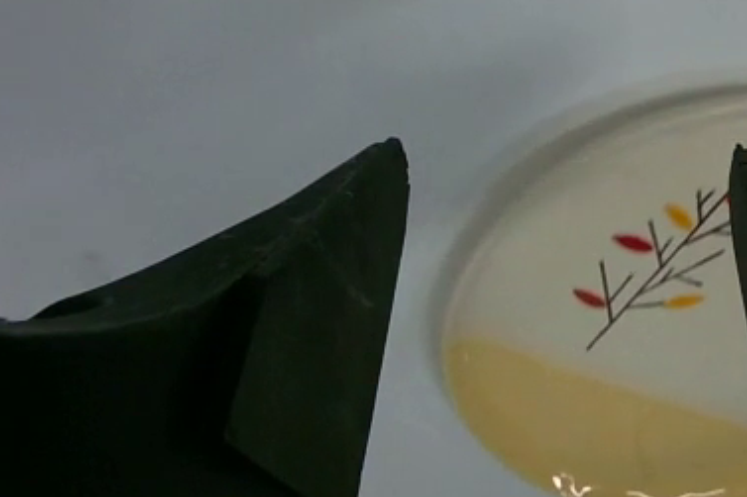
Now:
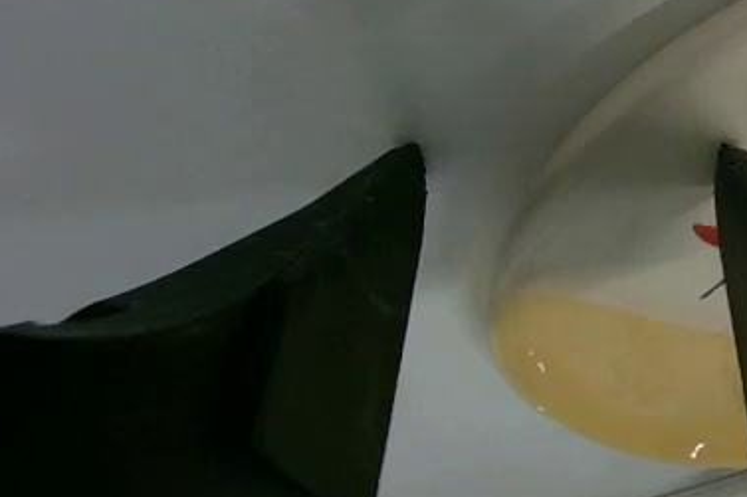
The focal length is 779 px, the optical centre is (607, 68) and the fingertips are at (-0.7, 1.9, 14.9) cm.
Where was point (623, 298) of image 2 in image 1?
[530, 343]
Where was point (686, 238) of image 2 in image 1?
[571, 299]
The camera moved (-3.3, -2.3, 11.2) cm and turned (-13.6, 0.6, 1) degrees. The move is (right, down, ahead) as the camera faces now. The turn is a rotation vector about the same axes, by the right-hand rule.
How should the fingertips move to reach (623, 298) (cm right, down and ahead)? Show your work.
Same point in image 1: (530, 343)
Lens distortion: small
Without the rotation = (530, 343) rotated by (13.6, -0.6, -1) degrees = (529, 149)
Parallax in y = 149 − 298 = -149 px
Pixels from centre = 149 − 68 = 81 px
Depth = (focal length × move down − pixels from centre × move ahead) ÷ parallax = (779 × (-2.3) − 81 × 11.2) ÷ (-149) = (-1791.7 − 907.2) ÷ (-149) = -2698.9 ÷ (-149) = 18.1 cm
Right of the camera = (x − centre x) × depth ÷ focal length = (623 − 607) × 18.1 ÷ 779 = 0.4 cm
Down from the camera = (y − centre y) × depth ÷ focal length = (298 − 68) × 18.1 ÷ 779 = 5.3 cm
From the fingertips = (right, down, depth) − fingertips = (0.4, 5.3, 18.1) − (-0.7, 1.9, 14.9) = (1.1, 3.4, 3.2) cm
Is that point where the fingertips would close? no
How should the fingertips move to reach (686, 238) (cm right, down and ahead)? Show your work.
Same point in image 1: (571, 299)
Lens distortion: small
Without the rotation = (571, 299) rotated by (13.6, -0.6, -1) degrees = (567, 108)
Parallax in y = 108 − 238 = -130 px
Pixels from centre = 108 − 68 = 40 px
Depth = (focal length × move down − pixels from centre × move ahead) ÷ parallax = (779 × (-2.3) − 40 × 11.2) ÷ (-130) = (-1791.7 − 448) ÷ (-130) = -2239.7 ÷ (-130) = 17.2 cm
Right of the camera = (x − centre x) × depth ÷ focal length = (686 − 607) × 17.2 ÷ 779 = 1.7 cm
Down from the camera = (y − centre y) × depth ÷ focal length = (238 − 68) × 17.2 ÷ 779 = 3.8 cm
From the fingertips = (right, down, depth) − fingertips = (1.7, 3.8, 17.2) − (-0.7, 1.9, 14.9) = (2.4, 1.9, 2.3) cm
Is that point where the fingertips would close? no
